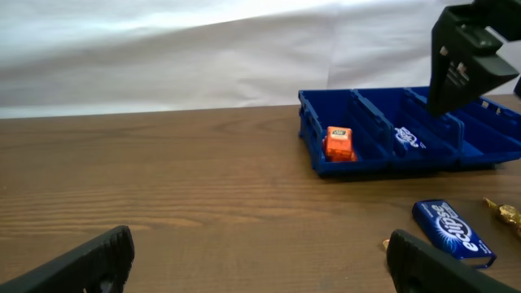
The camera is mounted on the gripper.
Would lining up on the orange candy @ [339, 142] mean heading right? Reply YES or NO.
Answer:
YES
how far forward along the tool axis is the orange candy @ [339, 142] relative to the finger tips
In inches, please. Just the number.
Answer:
11
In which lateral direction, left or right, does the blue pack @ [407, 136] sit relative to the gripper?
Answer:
right
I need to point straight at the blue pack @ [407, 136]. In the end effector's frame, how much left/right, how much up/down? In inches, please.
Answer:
9 to the right / 4 down
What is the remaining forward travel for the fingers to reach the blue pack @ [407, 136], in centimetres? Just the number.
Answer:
34
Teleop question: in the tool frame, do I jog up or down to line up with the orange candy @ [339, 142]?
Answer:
down
